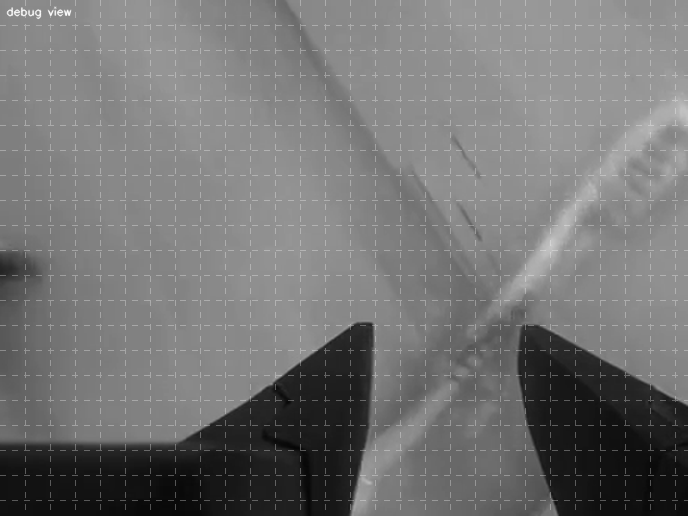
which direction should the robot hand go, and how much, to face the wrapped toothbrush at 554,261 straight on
Right 31mm, then up 3mm
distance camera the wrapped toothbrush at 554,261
About 147mm
